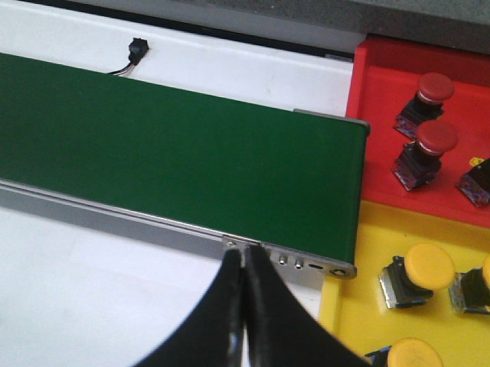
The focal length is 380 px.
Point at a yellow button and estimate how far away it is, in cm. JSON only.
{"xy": [429, 267], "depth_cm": 29.3}
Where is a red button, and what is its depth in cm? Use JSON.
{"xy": [436, 87], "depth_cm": 39.7}
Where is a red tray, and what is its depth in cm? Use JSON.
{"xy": [388, 65], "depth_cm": 51.2}
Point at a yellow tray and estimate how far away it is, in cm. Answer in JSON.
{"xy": [354, 313], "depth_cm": 34.7}
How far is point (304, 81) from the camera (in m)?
0.511
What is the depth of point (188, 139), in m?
0.368
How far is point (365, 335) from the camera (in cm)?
33.7
